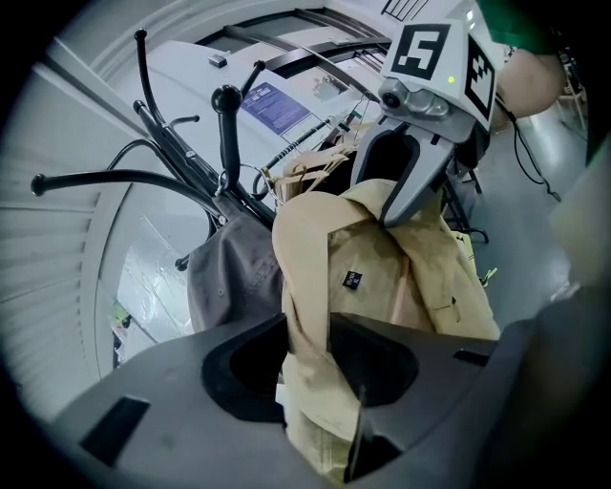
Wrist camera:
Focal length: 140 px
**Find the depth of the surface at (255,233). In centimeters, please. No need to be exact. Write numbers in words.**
fourteen centimetres

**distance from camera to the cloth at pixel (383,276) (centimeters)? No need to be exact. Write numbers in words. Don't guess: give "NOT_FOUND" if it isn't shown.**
twelve centimetres

